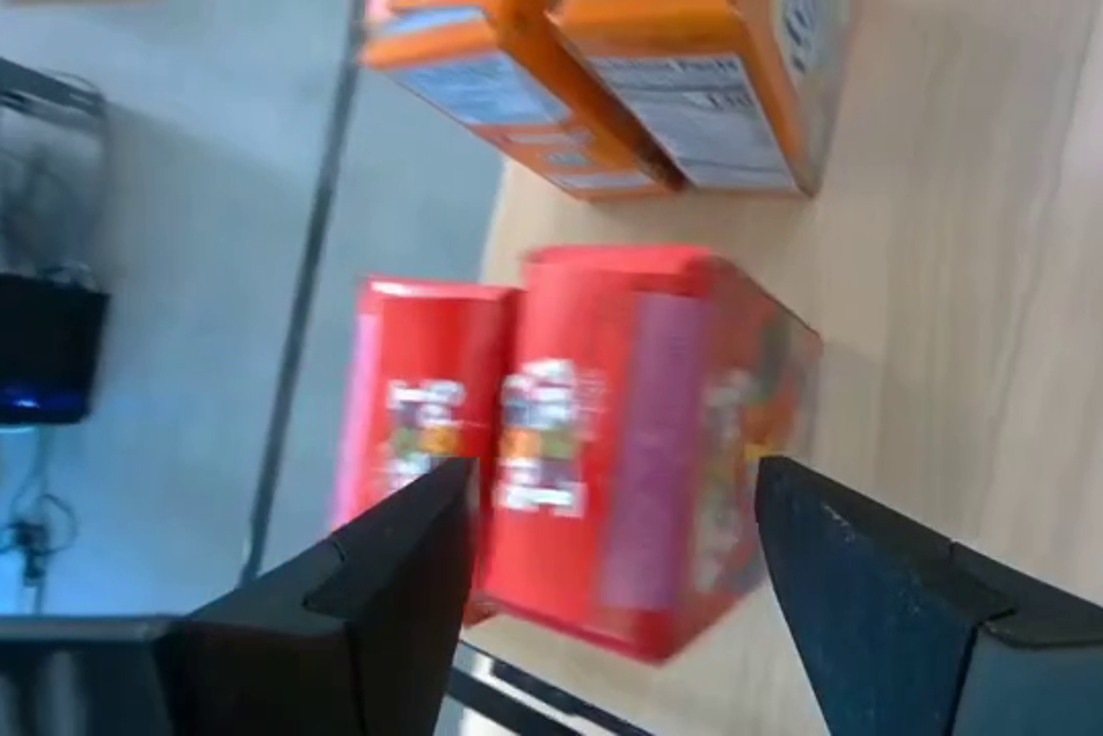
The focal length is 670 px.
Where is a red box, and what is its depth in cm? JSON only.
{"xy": [659, 388], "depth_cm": 11.1}
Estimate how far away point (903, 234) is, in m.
0.209
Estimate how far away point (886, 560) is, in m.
0.070
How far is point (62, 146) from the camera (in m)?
2.556
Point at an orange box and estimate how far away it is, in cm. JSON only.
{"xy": [722, 66], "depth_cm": 14.0}
